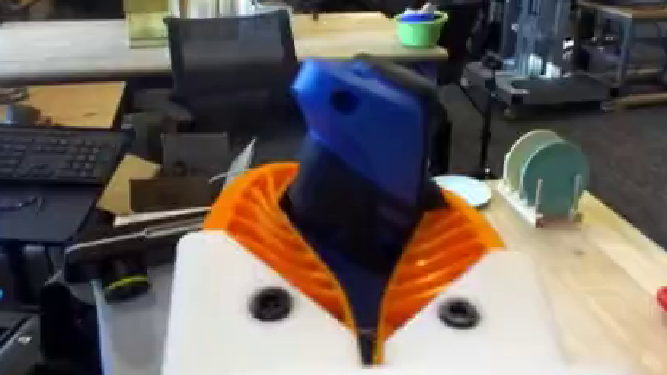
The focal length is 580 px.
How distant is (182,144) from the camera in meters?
1.285

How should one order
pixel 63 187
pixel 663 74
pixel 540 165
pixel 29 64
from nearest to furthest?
1. pixel 540 165
2. pixel 63 187
3. pixel 29 64
4. pixel 663 74

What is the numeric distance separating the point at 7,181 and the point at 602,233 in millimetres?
936

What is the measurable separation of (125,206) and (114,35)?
5.193 feet

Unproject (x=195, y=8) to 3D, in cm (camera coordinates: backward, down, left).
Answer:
(-243.6, -75.4, 57.9)

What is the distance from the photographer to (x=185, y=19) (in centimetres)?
209.1

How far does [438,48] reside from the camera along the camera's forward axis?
8.138 ft

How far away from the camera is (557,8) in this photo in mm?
4198

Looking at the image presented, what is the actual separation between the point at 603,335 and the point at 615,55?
4.411m

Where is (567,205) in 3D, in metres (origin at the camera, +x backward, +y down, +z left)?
(-0.900, 0.027, -0.365)

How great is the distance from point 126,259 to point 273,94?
1.954m

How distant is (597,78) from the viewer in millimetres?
4342

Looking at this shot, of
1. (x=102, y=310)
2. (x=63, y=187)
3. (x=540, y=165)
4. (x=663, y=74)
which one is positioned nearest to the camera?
(x=102, y=310)

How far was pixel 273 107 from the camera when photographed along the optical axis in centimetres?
218.2

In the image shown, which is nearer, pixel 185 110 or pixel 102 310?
pixel 102 310

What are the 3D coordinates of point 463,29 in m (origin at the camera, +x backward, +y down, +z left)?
(-3.552, -0.986, -0.812)

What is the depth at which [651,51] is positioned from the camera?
4.683m

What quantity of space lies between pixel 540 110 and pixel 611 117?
0.493 meters

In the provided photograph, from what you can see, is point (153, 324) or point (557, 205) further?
point (557, 205)

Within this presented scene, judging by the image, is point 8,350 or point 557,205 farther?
point 557,205

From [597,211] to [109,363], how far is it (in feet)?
2.755

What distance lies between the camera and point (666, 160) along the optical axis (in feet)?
10.995

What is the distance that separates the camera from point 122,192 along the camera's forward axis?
115.5 cm
